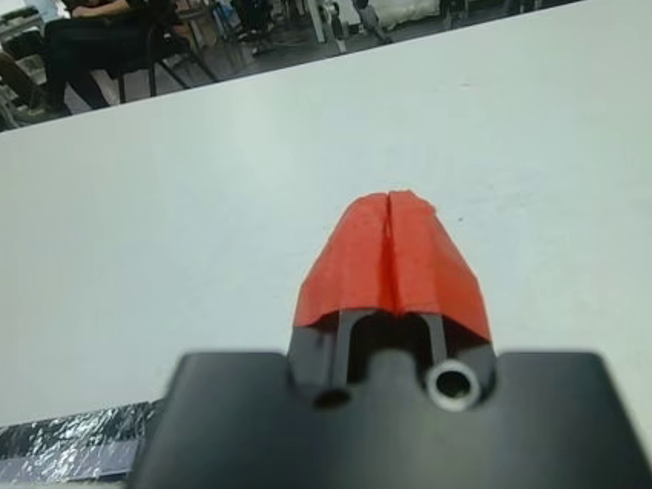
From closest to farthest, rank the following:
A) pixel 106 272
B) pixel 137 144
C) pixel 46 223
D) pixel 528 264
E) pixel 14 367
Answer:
pixel 528 264
pixel 14 367
pixel 106 272
pixel 46 223
pixel 137 144

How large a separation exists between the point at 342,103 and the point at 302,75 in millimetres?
139

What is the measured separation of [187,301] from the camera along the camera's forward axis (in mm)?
285

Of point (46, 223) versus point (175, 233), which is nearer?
point (175, 233)

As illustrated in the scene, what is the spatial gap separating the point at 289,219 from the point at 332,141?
0.119 m

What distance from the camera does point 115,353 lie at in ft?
0.870

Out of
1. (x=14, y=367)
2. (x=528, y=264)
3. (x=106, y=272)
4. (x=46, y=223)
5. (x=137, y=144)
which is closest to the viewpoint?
(x=528, y=264)

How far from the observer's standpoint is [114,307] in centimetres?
29.9

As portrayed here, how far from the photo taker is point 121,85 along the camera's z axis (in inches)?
100.80

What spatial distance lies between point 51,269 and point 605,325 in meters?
0.364

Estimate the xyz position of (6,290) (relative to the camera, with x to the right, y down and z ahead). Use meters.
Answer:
(-0.223, 0.032, 0.352)

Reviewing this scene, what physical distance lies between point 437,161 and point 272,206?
5.03 inches

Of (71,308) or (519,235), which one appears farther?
(71,308)

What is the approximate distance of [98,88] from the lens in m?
2.522

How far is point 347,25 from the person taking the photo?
3.121 meters

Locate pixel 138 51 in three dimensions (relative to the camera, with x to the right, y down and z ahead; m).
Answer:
(-0.919, -0.961, 2.413)

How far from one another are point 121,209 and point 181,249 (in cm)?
11.1

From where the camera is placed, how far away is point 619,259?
0.209 meters

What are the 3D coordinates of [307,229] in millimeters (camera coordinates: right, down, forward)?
(-12, -10, 310)

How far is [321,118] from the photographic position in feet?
1.518

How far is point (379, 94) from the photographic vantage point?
481mm

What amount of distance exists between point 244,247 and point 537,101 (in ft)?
0.879

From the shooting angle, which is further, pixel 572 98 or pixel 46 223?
pixel 46 223
